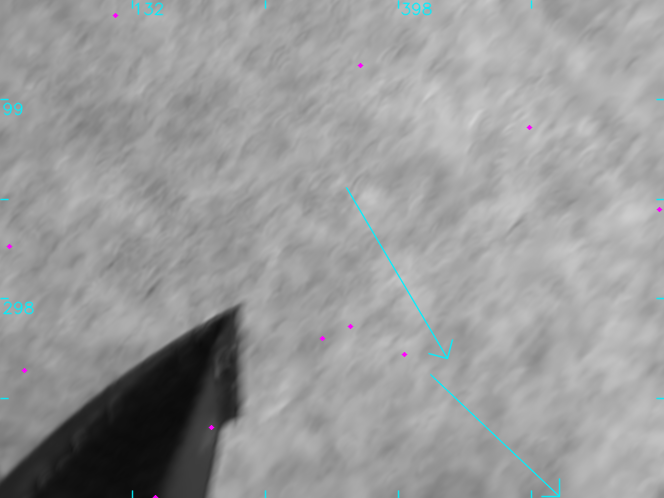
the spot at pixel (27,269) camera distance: 12.9cm
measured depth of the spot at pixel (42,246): 12.9cm
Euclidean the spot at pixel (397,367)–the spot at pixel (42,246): 7.2cm
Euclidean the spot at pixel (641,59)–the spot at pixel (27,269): 12.4cm
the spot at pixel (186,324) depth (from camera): 13.2cm
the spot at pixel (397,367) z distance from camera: 13.7cm
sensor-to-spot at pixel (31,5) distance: 12.5cm
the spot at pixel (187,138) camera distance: 13.0cm
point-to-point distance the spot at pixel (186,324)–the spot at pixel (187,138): 3.5cm
